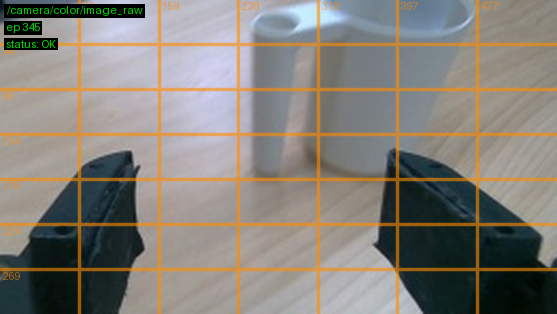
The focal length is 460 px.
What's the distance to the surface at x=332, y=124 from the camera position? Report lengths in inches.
10.5 in
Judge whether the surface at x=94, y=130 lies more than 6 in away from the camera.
yes
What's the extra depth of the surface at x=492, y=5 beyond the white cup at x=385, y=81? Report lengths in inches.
9.7 in
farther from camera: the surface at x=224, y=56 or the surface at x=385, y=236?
the surface at x=224, y=56
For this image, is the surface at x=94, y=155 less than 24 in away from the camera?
yes
